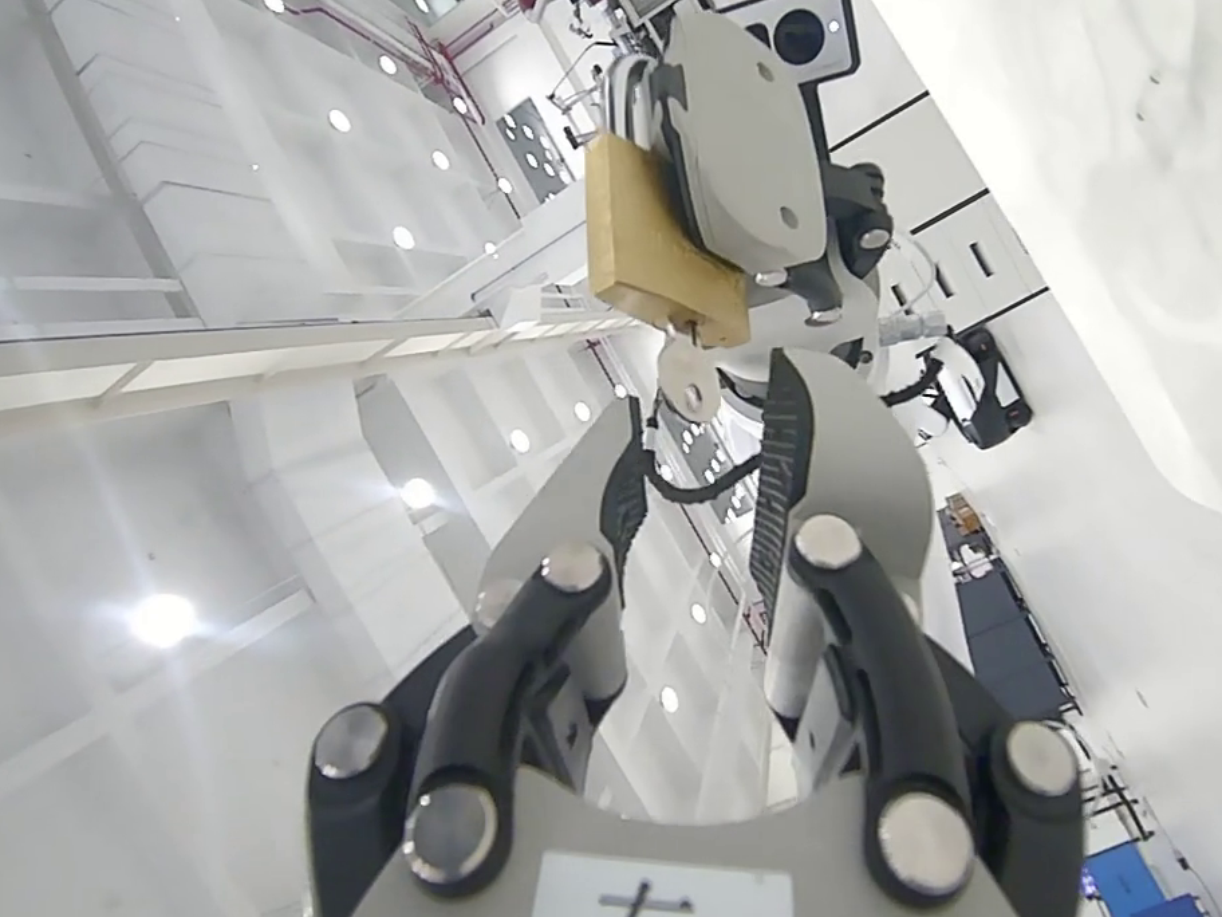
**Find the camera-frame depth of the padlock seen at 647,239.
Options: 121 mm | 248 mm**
121 mm

